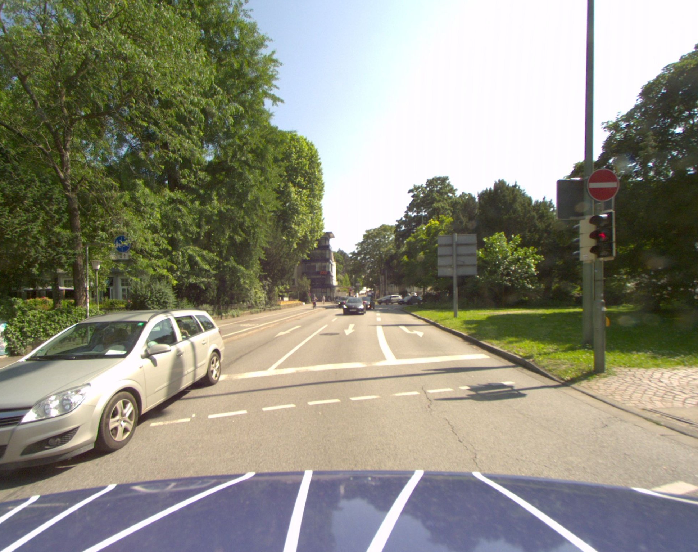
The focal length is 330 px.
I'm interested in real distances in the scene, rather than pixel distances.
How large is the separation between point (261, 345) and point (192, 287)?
10.8 metres

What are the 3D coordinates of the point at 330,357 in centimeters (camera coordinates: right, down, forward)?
(-60, 237, 940)

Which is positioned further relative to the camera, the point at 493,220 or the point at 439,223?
the point at 439,223

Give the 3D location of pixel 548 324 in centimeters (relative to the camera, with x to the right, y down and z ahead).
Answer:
(878, 226, 1580)

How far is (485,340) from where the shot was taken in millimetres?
11888

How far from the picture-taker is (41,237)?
7.91 m

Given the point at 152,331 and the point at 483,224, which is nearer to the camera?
the point at 152,331

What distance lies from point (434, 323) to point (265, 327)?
9437 millimetres

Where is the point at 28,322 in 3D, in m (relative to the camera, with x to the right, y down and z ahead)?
(-9.42, 1.33, 8.42)

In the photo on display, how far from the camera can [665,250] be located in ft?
43.1

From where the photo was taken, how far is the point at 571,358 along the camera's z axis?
8646mm

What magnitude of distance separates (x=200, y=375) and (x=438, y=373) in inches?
206

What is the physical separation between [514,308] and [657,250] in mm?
16389

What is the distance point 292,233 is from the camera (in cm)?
4971

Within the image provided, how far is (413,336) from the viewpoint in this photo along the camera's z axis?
14287 millimetres

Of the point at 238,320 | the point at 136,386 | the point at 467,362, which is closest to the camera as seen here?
the point at 136,386

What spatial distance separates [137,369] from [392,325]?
635 inches

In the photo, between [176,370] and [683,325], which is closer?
[176,370]

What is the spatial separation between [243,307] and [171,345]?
74.6 ft

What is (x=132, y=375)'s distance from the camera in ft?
11.9

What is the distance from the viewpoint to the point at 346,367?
26.3 feet

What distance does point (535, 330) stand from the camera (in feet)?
45.3

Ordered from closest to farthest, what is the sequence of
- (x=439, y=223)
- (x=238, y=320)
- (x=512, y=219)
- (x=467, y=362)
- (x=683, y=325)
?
(x=467, y=362), (x=683, y=325), (x=238, y=320), (x=512, y=219), (x=439, y=223)
